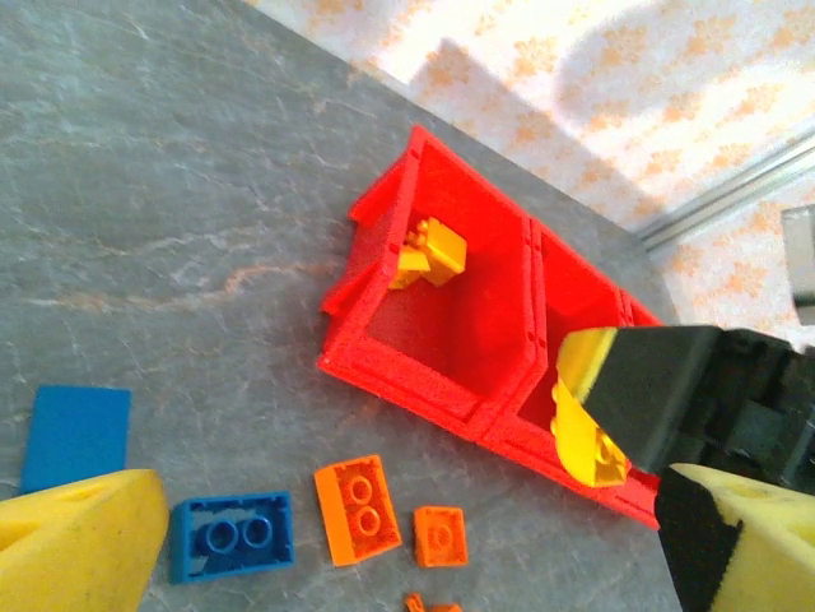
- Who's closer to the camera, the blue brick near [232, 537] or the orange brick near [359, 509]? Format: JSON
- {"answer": "blue brick"}
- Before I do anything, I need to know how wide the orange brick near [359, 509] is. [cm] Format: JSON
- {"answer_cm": 3.7}
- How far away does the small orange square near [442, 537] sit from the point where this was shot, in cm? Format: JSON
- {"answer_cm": 29.9}
